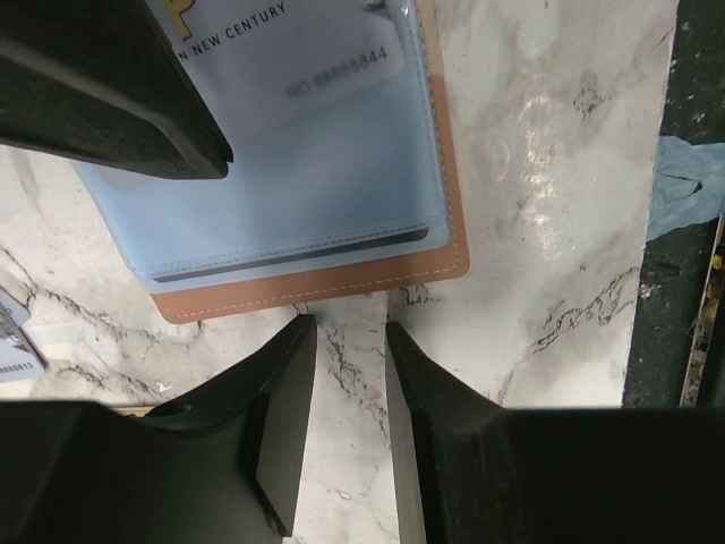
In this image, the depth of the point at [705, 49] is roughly 11.9 cm.
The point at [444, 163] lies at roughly 12.2 cm from the camera.
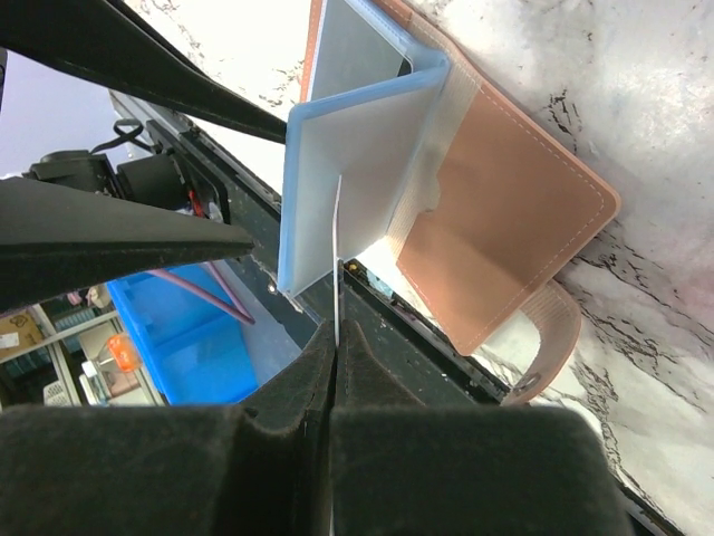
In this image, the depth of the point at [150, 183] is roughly 44.2 cm.
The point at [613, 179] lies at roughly 12.9 cm from the camera.
